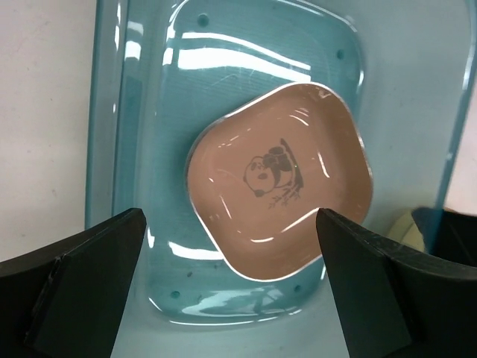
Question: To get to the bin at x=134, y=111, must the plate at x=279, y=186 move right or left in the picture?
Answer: left

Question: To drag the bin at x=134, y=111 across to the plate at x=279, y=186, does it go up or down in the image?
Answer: down

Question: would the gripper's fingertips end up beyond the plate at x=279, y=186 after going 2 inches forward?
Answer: No

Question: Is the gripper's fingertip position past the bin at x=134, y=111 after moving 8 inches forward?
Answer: Yes

